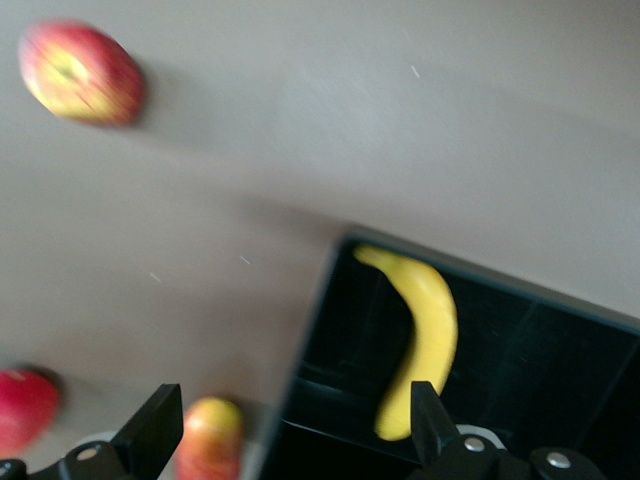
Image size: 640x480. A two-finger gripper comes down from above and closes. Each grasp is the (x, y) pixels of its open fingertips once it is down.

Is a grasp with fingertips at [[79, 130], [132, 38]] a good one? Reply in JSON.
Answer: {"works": true}

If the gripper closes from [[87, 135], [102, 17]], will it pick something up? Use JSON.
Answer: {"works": true}

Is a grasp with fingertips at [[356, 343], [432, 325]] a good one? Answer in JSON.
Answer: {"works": false, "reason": "finger_hits_object"}

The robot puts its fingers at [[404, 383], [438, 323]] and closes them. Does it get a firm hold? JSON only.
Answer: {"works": false, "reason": "too_narrow"}

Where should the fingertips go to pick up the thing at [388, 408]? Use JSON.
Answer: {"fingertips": [[397, 336], [458, 326]]}

